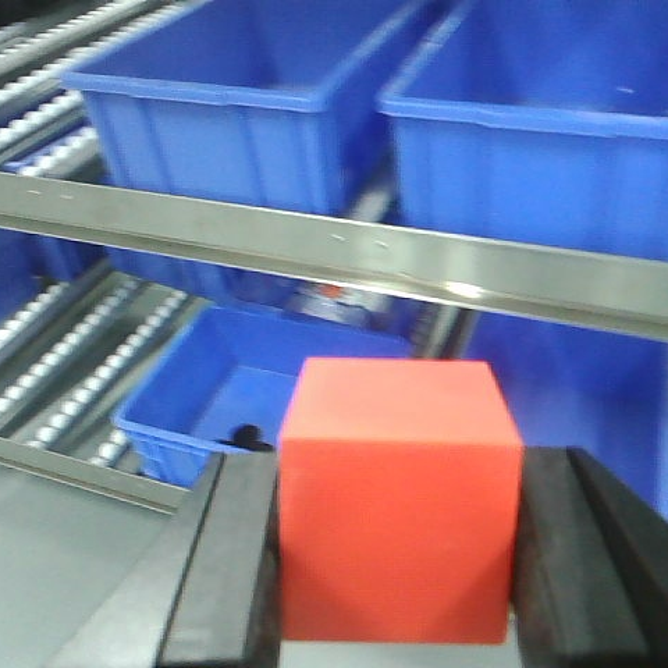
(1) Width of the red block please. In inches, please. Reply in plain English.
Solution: It's about 1.4 inches across.
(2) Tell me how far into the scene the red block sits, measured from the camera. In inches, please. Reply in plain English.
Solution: Maybe 3.9 inches.
